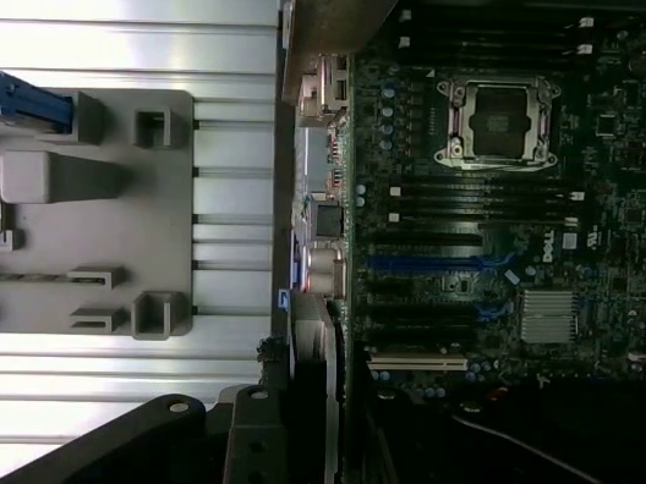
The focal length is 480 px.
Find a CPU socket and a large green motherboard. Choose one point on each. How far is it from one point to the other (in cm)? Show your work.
CPU socket: pixel (498, 115), depth ≈ 38.7 cm
Large green motherboard: pixel (498, 141), depth ≈ 38.8 cm
Difference in the image plane ≈ 2.1 cm
Depth difference = 38.8 − 38.7 = 0.1 cm
Distance = √(difference in the image plane² + depth difference²) = √(2.1² + 0.1²) = 2.1 cm
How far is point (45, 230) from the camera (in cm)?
40.3
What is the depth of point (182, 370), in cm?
42.0
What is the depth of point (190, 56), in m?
0.400
